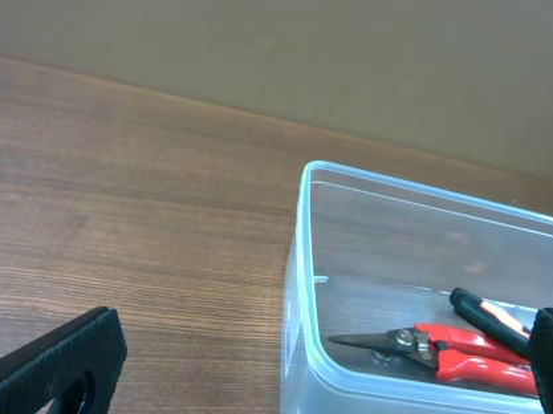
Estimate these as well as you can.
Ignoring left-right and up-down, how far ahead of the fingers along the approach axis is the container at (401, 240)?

roughly 0.237 meters

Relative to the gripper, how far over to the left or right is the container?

0.061 meters right

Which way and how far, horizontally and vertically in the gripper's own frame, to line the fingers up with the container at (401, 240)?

0.061 meters right and 0.139 meters down

